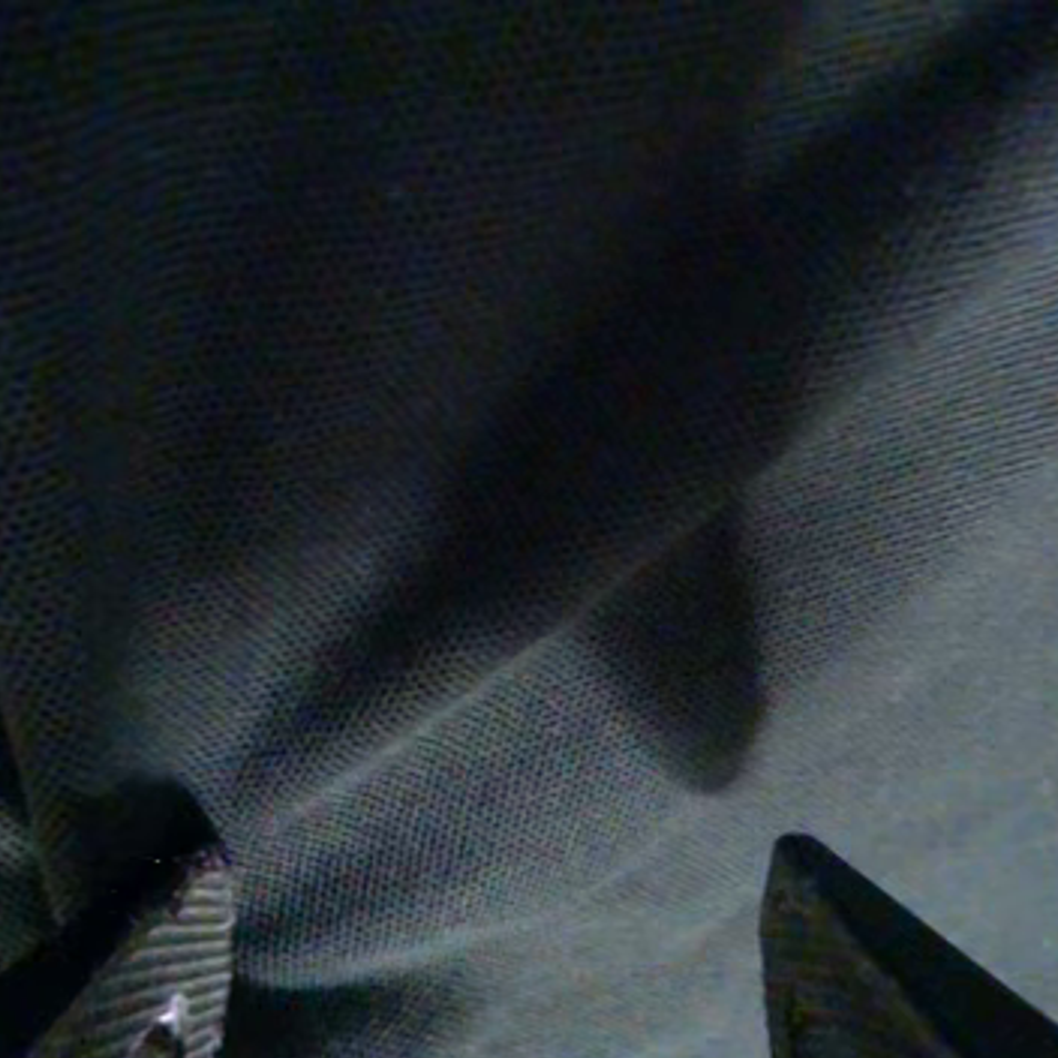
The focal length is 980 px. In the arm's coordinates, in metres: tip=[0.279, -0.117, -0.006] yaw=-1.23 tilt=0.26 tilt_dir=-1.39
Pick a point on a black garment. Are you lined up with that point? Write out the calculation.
Black garment: pixel (548, 446)
Where the gripper would land: (450, 843)
Error right in the image ≈ 0.009 m
Error up in the image ≈ 0.043 m
Image right, in the arm's axes = (cos(yaw), sin(yaw)) = (cos(-1.23), sin(-1.23)) = (0.334, -0.942)
Image up, in the arm's axes = (-sin(yaw), cos(yaw)) = (0.942, 0.334)
Move = error right × image right + error up × image up = 0.009 × (0.334, -0.942) + 0.043 × (0.942, 0.334) = (0.044, 0.006) m
Goal = tip + move = (0.279, -0.117) + (0.044, 0.006) = (0.323, -0.111) m
Length of the move = √(0.044² + 0.006²) = 0.044 m
Lined up (within 0.02 m)? 0.044 ≥ 0.02, so no
